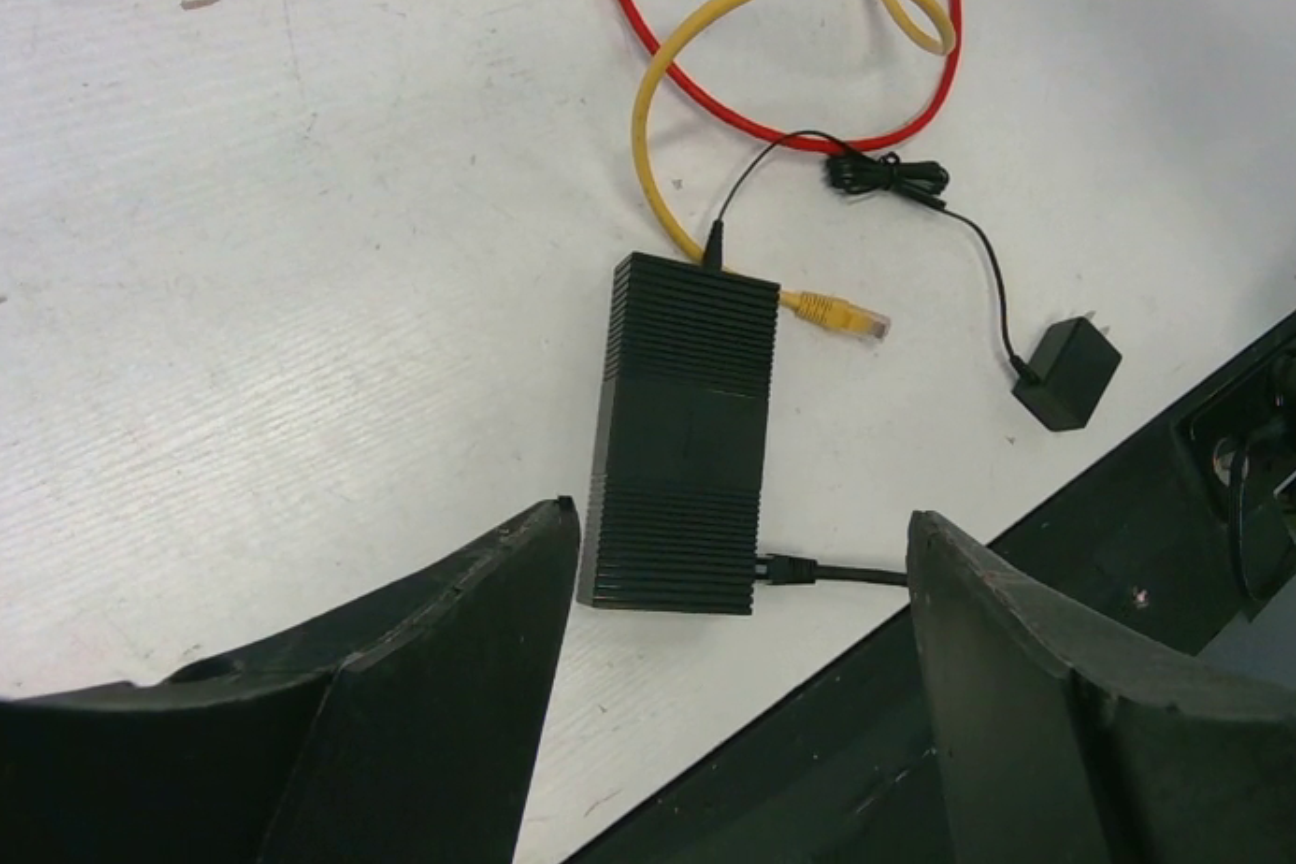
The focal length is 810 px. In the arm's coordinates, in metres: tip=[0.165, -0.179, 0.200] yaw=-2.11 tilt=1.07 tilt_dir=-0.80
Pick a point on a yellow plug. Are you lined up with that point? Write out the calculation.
Yellow plug: at (821, 309)
Where the gripper would land if lowered vertically: (552, 525)
Error right in the image: about 0.115 m
Error up in the image: about 0.099 m
Image right, in the arm's axes = (cos(yaw), sin(yaw)) = (cos(-2.11), sin(-2.11)) = (-0.513, -0.858)
Image up, in the arm's axes = (-sin(yaw), cos(yaw)) = (0.858, -0.513)
Move = error right * image right + error up * image up = 0.115 * (-0.513, -0.858) + 0.099 * (0.858, -0.513) = (0.026, -0.149) m
New position = tip + move = (0.165, -0.179) + (0.026, -0.149) = (0.191, -0.328) m
Length of the move = sqrt(0.026^2 + (-0.149)^2) = 0.151 m
Lined up (within 0.02 m)? 0.151 >= 0.02, so no
